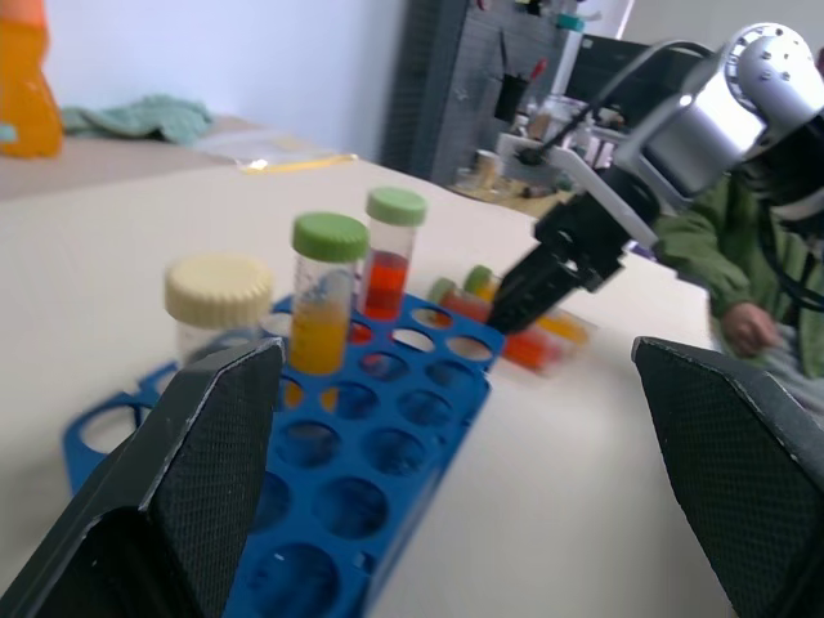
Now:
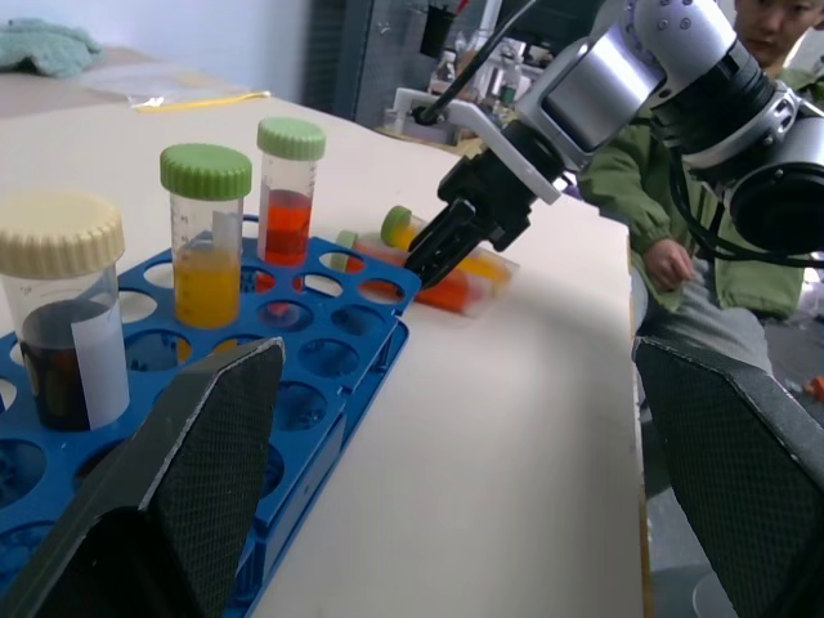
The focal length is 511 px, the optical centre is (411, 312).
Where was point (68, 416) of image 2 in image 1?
hidden
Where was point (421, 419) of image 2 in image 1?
[504, 473]
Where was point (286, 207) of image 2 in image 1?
[387, 267]
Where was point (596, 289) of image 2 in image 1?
hidden
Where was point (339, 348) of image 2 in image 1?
[431, 399]
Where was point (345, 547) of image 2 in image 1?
[435, 592]
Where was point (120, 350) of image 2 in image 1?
hidden
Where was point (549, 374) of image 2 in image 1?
[629, 437]
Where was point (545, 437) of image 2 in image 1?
[627, 500]
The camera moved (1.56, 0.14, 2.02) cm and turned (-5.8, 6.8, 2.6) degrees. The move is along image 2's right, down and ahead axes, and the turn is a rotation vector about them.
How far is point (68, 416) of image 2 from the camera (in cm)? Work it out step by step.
Same point in image 1: hidden, so can't triangulate
Depth: about 16.4 cm
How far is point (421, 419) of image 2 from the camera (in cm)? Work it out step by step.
Same point in image 1: (504, 473)
Lens distortion: small
Without the rotation = (504, 473) rotated by (5.8, -6.8, -2.6) degrees = (447, 413)
Disparity in x = 447 - 421 = 26 px
Pixels from centre = 447 - 411 = 36 px
Depth = (focal length * move right - pixels from centre * move ahead) / disparity = (511 * 1.56 - 36 * 2.02) / 26 = (797.16 - 72.72) / 26 = 724.44 / 26 = 27.9 cm
